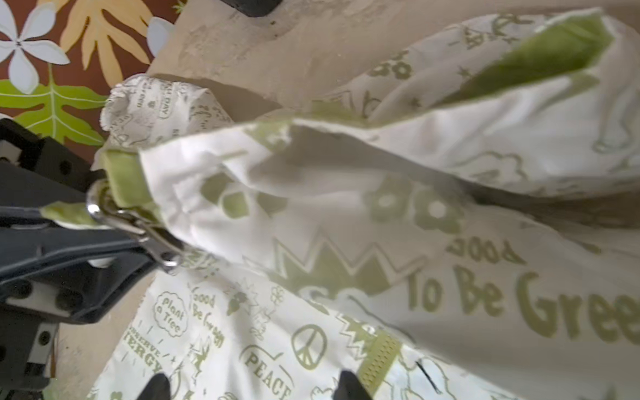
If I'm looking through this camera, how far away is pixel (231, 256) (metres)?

0.102

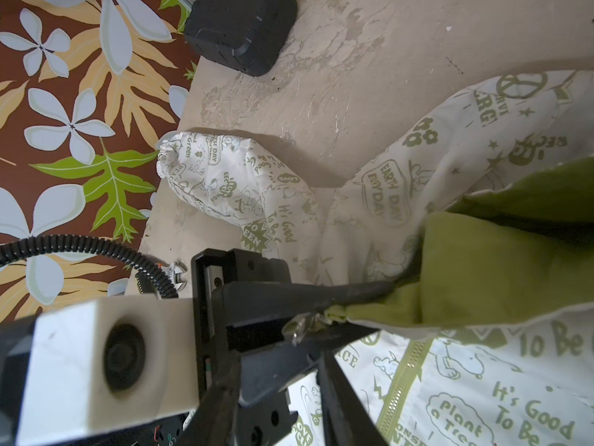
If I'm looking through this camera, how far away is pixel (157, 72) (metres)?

0.576

